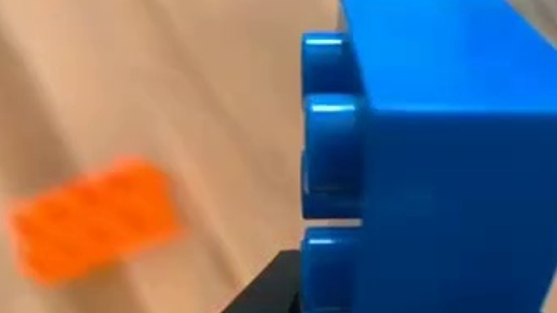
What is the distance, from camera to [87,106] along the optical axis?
26.0 centimetres

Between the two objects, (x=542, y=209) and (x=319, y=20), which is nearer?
(x=542, y=209)

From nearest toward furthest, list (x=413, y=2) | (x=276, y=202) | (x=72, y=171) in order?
(x=413, y=2), (x=276, y=202), (x=72, y=171)

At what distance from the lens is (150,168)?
0.236 m

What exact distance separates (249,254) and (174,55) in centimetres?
9.7

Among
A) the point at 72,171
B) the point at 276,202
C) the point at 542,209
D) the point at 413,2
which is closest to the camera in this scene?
the point at 542,209

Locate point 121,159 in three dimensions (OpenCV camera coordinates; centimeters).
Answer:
(-7.1, 0.2, 25.1)

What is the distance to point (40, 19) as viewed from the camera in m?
0.273

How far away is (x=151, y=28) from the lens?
25.7 centimetres

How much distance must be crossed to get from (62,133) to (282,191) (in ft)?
0.366

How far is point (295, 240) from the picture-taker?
0.226 meters

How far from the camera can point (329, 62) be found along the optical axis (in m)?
0.073

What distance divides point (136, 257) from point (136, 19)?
0.111 metres

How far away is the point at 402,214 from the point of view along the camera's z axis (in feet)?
0.172

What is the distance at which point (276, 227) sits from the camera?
0.752 ft

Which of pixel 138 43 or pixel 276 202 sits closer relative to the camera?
pixel 276 202

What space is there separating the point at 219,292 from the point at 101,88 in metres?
0.111

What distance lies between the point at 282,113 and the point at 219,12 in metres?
0.057

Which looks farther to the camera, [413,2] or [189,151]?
[189,151]

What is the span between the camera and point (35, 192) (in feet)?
0.854

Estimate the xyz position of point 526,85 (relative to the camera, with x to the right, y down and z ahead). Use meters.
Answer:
(0.024, -0.007, 0.051)

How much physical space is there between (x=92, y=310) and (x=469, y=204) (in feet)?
0.751

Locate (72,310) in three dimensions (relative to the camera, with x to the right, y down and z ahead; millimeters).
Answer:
(-94, 71, 247)
